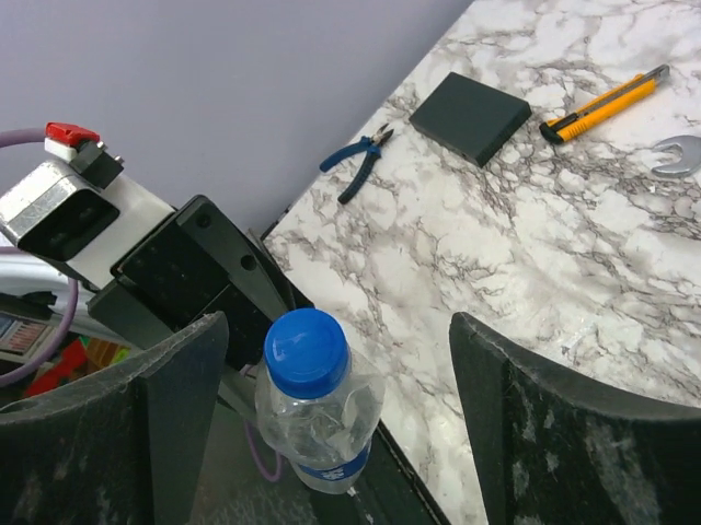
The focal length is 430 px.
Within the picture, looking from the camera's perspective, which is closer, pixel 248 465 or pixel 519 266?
pixel 519 266

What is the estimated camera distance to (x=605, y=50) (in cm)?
55.4

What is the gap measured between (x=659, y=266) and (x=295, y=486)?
494 mm

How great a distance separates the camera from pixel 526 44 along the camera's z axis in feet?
2.084

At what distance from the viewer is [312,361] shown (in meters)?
0.147

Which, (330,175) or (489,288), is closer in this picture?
(489,288)

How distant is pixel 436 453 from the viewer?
1.549ft

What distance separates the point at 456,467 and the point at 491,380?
402mm

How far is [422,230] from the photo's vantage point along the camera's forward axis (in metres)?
0.607

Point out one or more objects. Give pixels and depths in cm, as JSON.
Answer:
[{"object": "cap", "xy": [308, 349], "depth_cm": 14.9}]

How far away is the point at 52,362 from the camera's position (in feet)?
7.390

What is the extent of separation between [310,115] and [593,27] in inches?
17.79

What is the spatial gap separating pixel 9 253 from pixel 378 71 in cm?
63.6

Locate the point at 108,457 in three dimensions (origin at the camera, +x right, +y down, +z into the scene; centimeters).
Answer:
(-4.5, 3.6, 7.8)

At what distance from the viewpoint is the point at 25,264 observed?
40.3 cm

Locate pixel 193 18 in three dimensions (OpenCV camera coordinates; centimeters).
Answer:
(-22.8, -35.3, 60.3)

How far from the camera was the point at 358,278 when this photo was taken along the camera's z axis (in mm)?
640

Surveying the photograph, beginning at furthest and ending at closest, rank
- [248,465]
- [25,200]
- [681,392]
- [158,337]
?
[248,465], [681,392], [158,337], [25,200]
